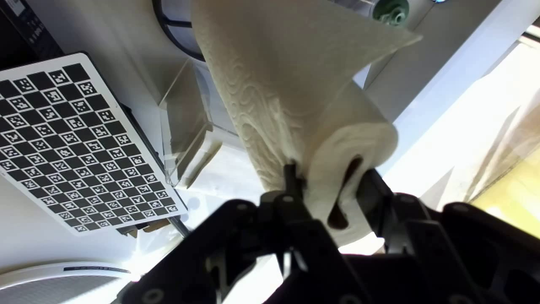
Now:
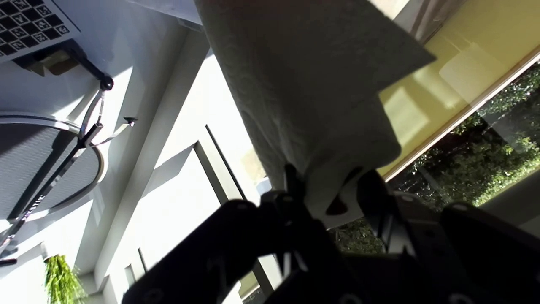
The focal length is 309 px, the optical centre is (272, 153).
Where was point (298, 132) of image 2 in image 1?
moved
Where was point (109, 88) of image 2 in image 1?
hidden
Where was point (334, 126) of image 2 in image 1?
moved
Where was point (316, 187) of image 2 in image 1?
moved
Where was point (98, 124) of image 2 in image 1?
hidden
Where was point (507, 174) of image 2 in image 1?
out of view
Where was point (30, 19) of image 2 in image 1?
[146, 200]
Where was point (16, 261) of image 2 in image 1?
out of view
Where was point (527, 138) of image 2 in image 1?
out of view
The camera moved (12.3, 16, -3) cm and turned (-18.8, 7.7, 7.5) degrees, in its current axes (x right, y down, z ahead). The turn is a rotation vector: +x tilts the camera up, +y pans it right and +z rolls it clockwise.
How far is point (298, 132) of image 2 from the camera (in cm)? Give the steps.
Same point in image 1: it moved, so can't triangulate
Estimated depth ≈ 14.5 cm
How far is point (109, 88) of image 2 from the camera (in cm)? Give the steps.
Same point in image 1: hidden, so can't triangulate
Estimated depth ≈ 73.9 cm
